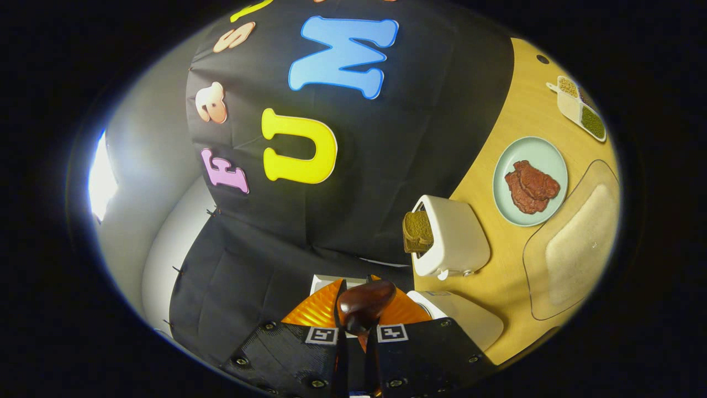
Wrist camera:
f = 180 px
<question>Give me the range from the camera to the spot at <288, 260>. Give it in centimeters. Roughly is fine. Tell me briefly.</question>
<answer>The spot at <288, 260> lies at roughly 89 cm from the camera.</answer>
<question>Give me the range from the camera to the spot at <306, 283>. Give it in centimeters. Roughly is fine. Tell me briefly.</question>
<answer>The spot at <306, 283> lies at roughly 85 cm from the camera.</answer>
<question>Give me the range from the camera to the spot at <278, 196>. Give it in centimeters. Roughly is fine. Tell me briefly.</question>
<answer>The spot at <278, 196> lies at roughly 74 cm from the camera.</answer>
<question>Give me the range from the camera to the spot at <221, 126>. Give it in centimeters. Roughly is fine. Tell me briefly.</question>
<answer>The spot at <221, 126> lies at roughly 55 cm from the camera.</answer>
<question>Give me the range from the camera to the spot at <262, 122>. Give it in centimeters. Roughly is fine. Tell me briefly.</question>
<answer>The spot at <262, 122> lies at roughly 52 cm from the camera.</answer>
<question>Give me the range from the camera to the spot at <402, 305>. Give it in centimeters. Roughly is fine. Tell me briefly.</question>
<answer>The spot at <402, 305> lies at roughly 9 cm from the camera.</answer>
